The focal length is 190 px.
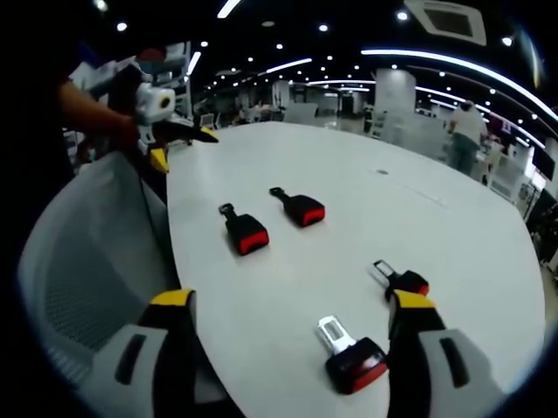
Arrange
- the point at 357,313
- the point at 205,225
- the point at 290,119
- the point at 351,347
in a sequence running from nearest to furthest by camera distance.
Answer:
1. the point at 351,347
2. the point at 357,313
3. the point at 205,225
4. the point at 290,119

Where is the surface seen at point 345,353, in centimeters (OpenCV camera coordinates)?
(5.3, 12.1, 11.8)

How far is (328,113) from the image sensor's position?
17.353 ft

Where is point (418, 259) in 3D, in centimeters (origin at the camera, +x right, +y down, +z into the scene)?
(21.1, 7.4, 22.6)

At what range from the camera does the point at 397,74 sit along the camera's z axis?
3174 millimetres

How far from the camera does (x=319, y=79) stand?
483.8 cm

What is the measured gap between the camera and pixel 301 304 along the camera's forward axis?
18.9 cm

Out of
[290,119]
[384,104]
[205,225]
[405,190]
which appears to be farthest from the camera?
[384,104]

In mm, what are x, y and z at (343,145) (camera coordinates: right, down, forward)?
(282, -326, 815)

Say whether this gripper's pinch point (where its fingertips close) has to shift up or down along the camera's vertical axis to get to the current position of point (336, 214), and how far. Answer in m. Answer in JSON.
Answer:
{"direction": "up", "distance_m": 0.059}

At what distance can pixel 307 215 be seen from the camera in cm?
29.6

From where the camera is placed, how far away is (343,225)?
30.8 cm

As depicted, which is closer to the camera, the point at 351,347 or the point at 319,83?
the point at 351,347

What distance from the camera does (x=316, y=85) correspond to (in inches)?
195.72

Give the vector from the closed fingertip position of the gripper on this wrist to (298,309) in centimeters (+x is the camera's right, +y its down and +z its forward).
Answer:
(1.1, 4.6, 5.9)

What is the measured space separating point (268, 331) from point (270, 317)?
0.02 m

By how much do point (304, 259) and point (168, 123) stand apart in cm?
34.0

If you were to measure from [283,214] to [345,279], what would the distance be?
0.17 metres

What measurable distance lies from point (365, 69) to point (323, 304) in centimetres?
616.6

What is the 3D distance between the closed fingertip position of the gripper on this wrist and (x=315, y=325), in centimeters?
7.6

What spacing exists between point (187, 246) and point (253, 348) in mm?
198

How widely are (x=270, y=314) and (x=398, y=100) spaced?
5.58 m

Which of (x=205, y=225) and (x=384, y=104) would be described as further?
(x=384, y=104)

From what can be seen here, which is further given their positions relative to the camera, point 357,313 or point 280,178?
point 280,178

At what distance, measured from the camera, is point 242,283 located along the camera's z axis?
0.706 ft

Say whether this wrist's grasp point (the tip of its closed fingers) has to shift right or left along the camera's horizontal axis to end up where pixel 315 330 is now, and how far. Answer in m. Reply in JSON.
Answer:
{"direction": "right", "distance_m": 0.028}

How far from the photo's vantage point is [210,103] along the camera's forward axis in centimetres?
487.8
